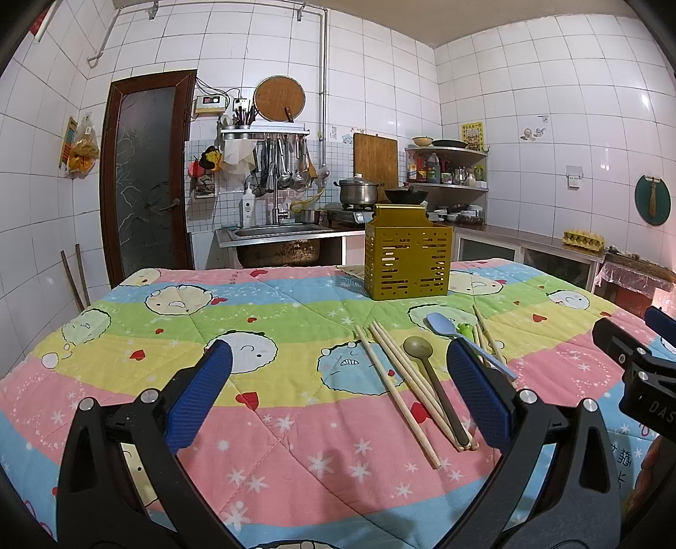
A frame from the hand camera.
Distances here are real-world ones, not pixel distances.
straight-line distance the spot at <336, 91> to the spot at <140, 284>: 1.888 meters
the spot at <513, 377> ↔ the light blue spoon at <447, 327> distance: 0.132 meters
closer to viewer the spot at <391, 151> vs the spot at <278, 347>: the spot at <278, 347>
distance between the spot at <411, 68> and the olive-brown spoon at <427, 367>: 2.705 meters
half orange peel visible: no
